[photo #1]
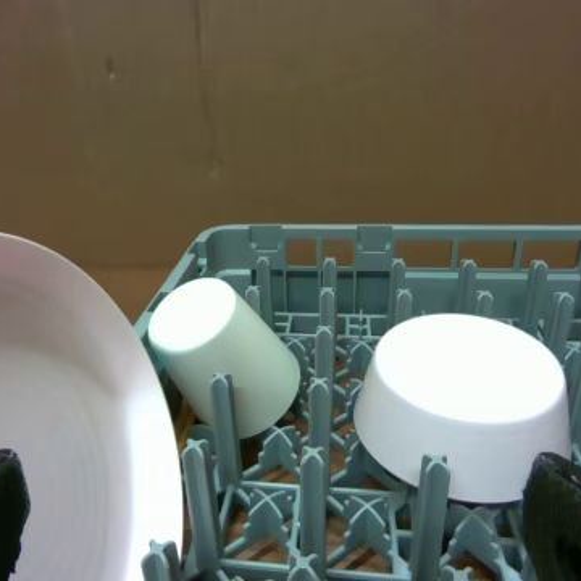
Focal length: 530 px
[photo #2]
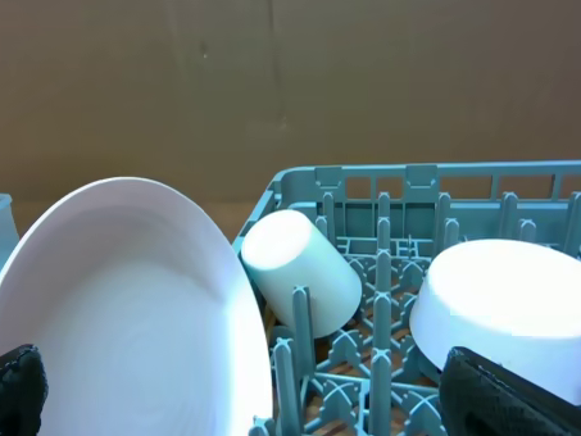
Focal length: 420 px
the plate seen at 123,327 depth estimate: 8.0 inches
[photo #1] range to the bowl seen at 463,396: 10.1 inches
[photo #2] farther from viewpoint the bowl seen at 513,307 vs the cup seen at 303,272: the cup
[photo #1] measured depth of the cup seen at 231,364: 11.7 inches
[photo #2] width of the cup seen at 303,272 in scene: 2.5 inches
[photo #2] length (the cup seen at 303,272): 4.0 inches
